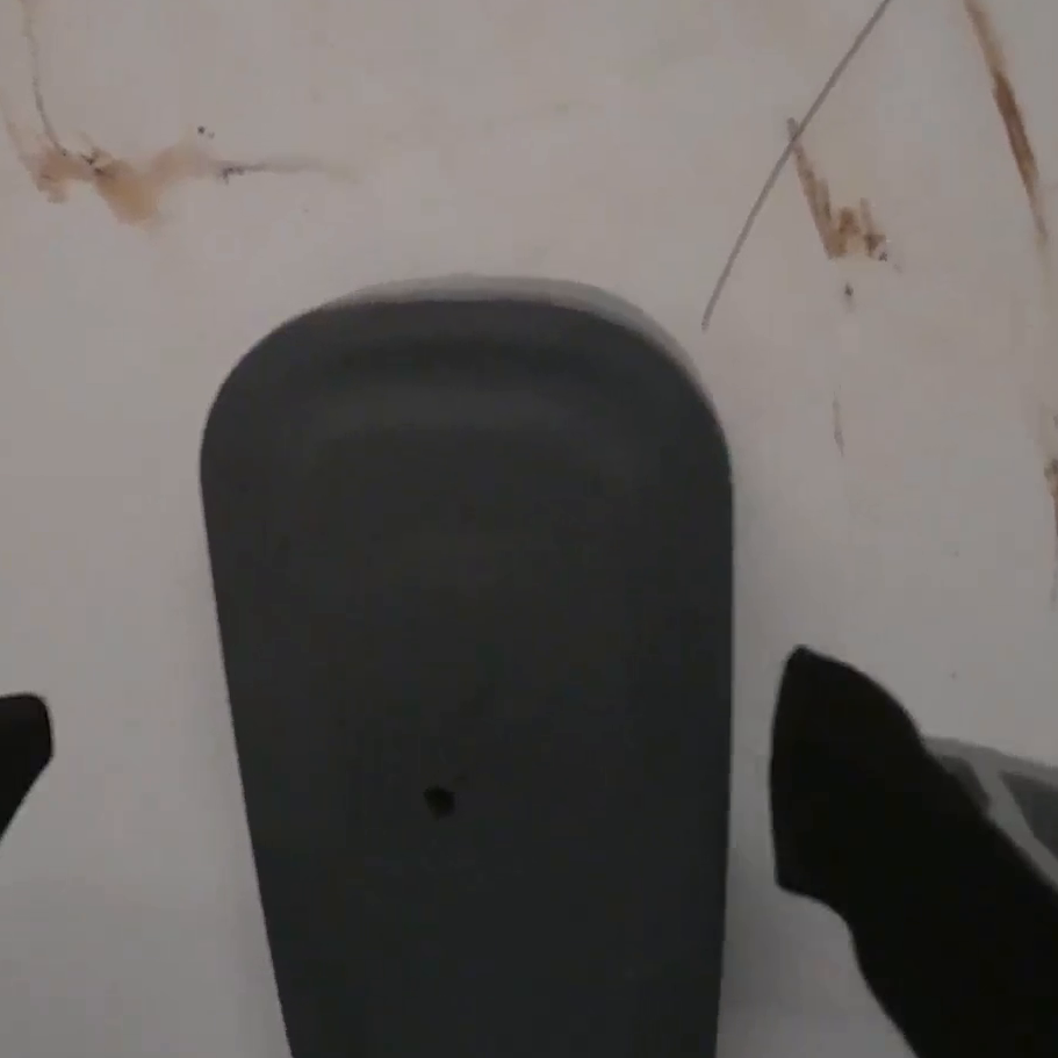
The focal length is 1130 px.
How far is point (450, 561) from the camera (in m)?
0.12
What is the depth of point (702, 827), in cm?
13.1
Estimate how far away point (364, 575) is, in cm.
12.5
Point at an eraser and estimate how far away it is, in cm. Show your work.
Pixel: (472, 733)
Opposite edges: (232, 729), (731, 729)
Span in pixels = 731 − 232 = 499 px
True span ≈ 5.9 cm
Distance = focal length × true span ÷ span in pixels = 1130 × 5.9 ÷ 499 = 13.4 cm
